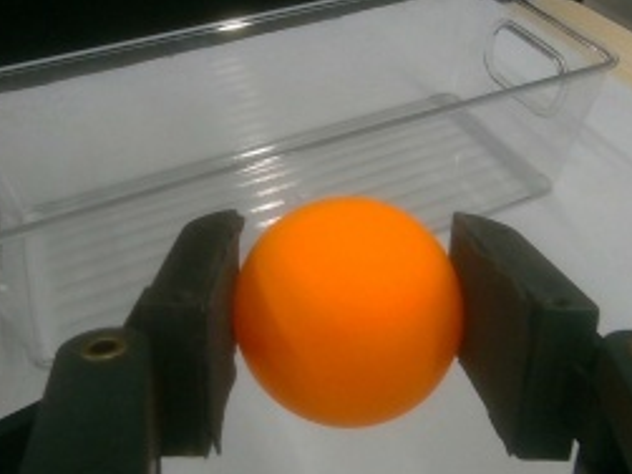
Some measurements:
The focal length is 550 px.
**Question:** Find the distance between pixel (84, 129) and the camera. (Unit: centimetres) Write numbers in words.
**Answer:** twenty-five centimetres

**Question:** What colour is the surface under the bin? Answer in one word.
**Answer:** White

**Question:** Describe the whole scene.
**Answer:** Two dark gripper fingers are holding a smooth, bright orange ball between them. Behind it, an empty, clear plastic bin with a handle at its right end sits on a white surface. The background at the top left is very dark.

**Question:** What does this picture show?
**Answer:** A gripper holds an orange ball between its dark fingers in front of a clear plastic bin.

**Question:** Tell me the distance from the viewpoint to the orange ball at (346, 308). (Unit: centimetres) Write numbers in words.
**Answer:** seven centimetres

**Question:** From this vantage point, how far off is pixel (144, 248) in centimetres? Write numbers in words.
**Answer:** nineteen centimetres

